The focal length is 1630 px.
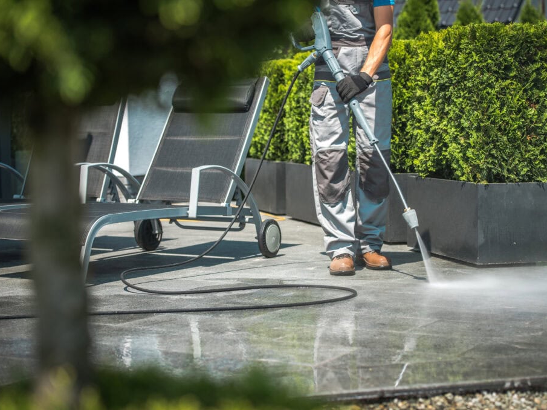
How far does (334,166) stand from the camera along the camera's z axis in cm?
1037

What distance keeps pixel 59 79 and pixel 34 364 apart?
3511 mm

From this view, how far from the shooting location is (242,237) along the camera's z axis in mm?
14642

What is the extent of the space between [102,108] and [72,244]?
0.28 metres

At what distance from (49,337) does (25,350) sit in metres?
3.56

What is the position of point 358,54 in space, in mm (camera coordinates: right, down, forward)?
(543, -959, 10403)

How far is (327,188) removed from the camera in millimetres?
10436

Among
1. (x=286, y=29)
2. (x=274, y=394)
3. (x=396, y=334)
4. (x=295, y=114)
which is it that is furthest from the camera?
(x=295, y=114)

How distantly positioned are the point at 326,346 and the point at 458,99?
4778 mm

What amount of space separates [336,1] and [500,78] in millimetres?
1308

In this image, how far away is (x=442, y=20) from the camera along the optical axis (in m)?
28.3

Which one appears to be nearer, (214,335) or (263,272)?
(214,335)

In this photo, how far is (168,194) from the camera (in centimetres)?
1218

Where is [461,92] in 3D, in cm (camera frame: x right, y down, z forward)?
(128, -76, 1111)

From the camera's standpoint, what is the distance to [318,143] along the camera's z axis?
10475 millimetres

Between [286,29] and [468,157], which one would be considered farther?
[468,157]

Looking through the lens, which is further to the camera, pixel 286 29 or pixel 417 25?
pixel 417 25

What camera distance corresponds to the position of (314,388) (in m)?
5.45

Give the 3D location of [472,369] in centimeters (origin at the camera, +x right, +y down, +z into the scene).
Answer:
(72, 60, 592)

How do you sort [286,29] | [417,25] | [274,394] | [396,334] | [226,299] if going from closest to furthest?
[286,29]
[274,394]
[396,334]
[226,299]
[417,25]

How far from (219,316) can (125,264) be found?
11.8 ft

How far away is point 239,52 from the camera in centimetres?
282

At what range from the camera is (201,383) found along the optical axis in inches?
147
